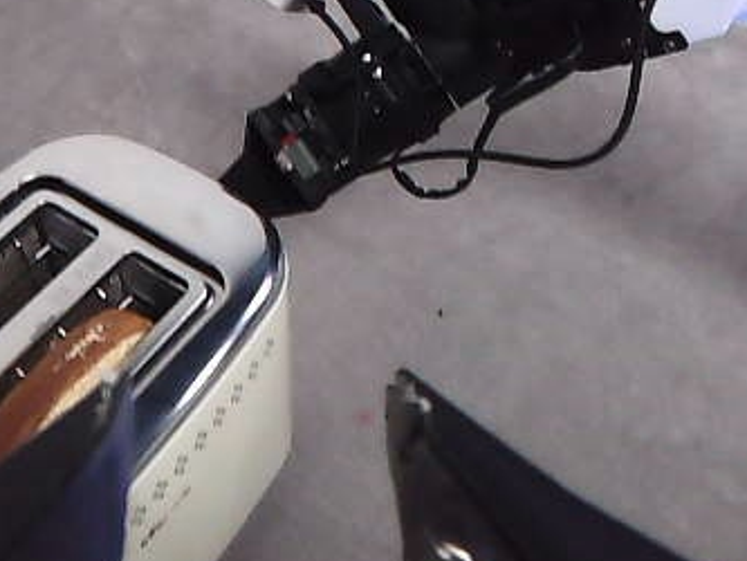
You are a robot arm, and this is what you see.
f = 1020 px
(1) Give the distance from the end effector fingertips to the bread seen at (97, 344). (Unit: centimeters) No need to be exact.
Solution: 30 centimeters
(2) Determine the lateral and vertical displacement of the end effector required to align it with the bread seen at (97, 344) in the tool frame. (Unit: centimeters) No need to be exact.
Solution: left 7 centimeters and down 13 centimeters
